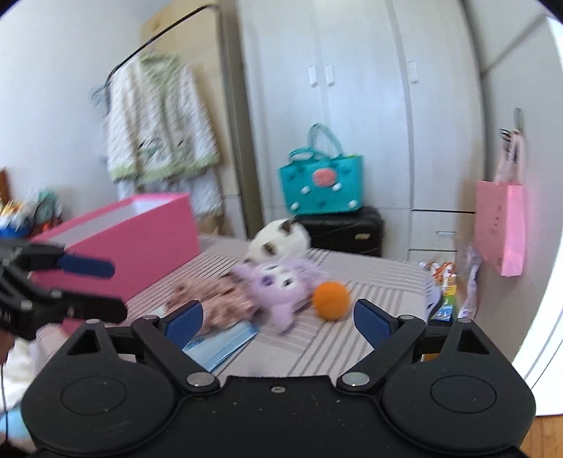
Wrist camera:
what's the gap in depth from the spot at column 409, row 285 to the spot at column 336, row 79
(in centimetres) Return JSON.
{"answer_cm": 61.2}

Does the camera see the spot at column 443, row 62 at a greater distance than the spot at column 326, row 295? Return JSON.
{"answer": true}

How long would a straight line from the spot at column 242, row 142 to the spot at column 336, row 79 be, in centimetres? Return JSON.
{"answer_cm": 62.2}

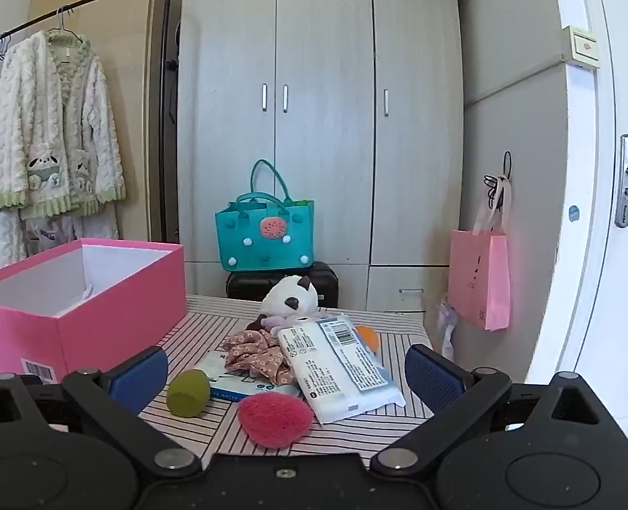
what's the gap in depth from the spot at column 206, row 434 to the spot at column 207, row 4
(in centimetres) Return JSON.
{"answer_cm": 82.3}

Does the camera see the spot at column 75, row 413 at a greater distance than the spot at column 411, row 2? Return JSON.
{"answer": false}

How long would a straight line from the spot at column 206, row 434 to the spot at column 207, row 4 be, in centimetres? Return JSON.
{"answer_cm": 138.9}

